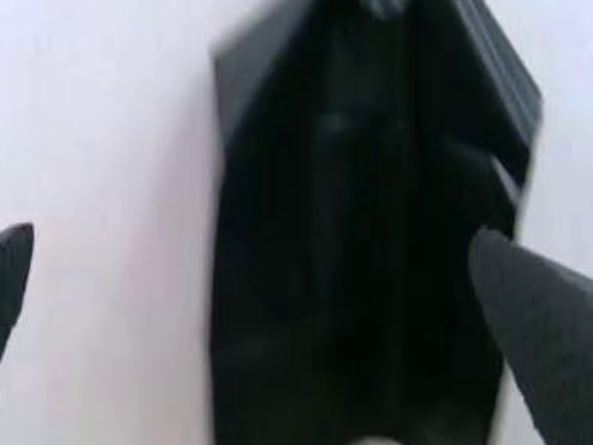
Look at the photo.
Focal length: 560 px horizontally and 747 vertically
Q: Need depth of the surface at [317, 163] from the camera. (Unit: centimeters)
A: Around 45.8 cm
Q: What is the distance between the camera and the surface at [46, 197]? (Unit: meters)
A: Around 0.414 m
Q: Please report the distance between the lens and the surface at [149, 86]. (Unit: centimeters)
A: Around 42.3 cm
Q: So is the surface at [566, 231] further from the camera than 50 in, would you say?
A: No
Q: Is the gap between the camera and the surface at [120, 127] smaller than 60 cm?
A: Yes
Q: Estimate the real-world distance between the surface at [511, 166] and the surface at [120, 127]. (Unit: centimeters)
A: Around 28.5 cm
